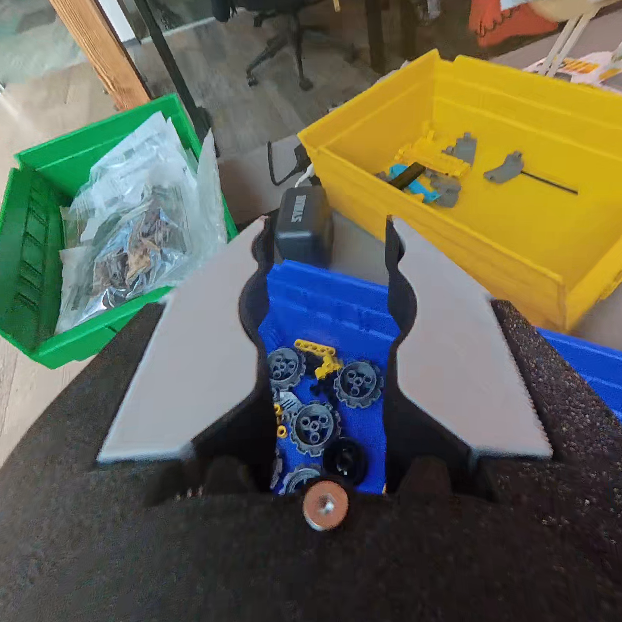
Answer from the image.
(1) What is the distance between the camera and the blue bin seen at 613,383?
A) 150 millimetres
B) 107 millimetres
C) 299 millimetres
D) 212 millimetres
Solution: D
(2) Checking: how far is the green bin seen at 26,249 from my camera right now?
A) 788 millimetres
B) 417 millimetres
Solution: B
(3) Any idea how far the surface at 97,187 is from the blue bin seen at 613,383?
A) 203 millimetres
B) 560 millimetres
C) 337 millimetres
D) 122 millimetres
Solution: B
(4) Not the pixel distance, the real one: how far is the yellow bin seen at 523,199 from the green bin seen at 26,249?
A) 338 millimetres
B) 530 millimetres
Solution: B
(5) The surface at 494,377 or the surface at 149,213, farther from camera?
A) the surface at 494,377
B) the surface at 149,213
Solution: B
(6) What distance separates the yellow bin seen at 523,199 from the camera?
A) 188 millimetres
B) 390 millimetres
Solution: B
